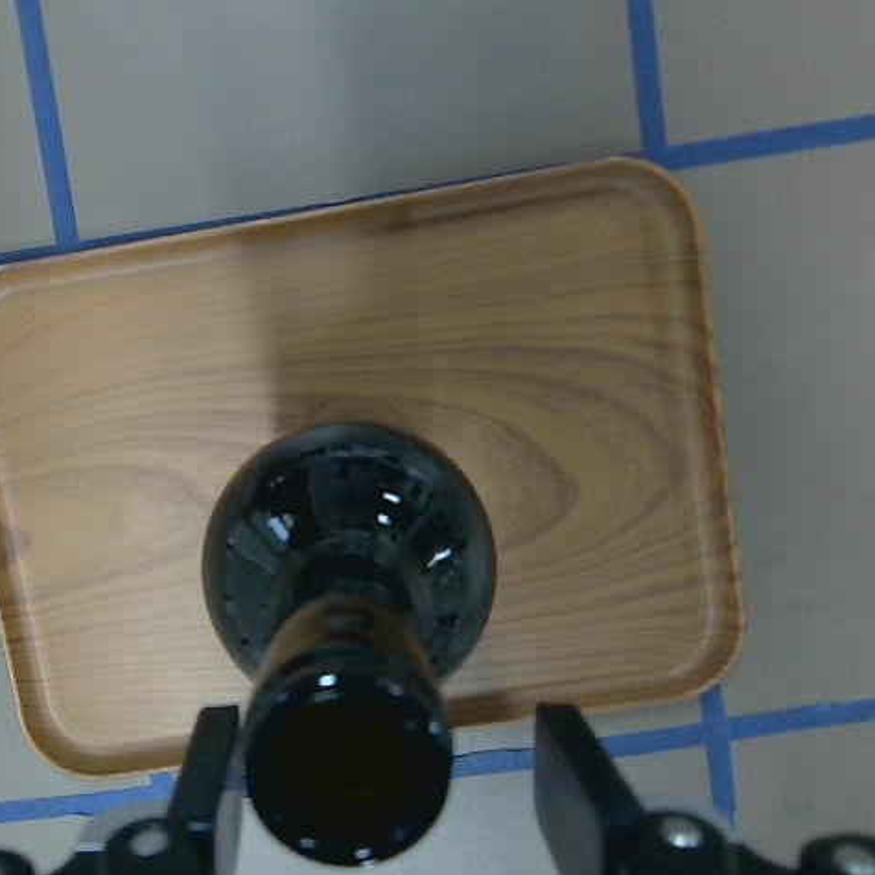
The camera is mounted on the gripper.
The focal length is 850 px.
Gripper aimed at the tray at (x=518, y=321), within 5 cm? (Y/N)
Answer: N.
In the direction the gripper is pointing, how far off is the tray at (x=518, y=321)? Tell me briefly.
Answer: To be level with the tray at (x=518, y=321), the gripper must still advance 20 cm.
